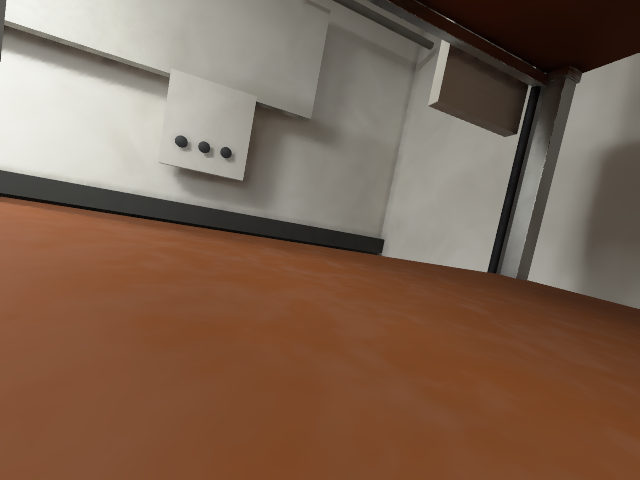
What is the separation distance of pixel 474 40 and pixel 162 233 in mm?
842

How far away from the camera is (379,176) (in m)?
2.234

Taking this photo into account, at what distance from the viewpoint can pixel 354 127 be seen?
2109mm

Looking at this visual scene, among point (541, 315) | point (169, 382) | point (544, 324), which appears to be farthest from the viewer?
point (541, 315)

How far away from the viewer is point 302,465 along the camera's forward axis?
0.065 meters

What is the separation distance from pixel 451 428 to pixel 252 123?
2.048 m

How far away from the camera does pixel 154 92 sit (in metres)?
1.664

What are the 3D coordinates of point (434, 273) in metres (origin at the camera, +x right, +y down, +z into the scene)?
(0.221, 0.065, 0.518)

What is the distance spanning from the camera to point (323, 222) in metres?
2.129

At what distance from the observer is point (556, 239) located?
1.090m

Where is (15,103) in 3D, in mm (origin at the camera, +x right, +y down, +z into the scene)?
(-1671, -749, 1470)

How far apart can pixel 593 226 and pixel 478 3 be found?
0.898 m

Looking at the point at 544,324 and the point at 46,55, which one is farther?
the point at 46,55

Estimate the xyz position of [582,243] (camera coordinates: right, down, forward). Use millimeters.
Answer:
(990, 13, 1010)

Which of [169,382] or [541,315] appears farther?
[541,315]

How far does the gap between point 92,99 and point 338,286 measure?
2.078 m

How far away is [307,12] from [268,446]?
2.314m

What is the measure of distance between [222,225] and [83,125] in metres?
0.959

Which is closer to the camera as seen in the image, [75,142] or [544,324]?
[544,324]

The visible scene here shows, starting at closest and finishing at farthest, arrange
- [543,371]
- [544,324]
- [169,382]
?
1. [169,382]
2. [543,371]
3. [544,324]

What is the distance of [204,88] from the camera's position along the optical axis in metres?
1.643

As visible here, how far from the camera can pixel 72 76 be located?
5.022ft

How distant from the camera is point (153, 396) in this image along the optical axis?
78mm
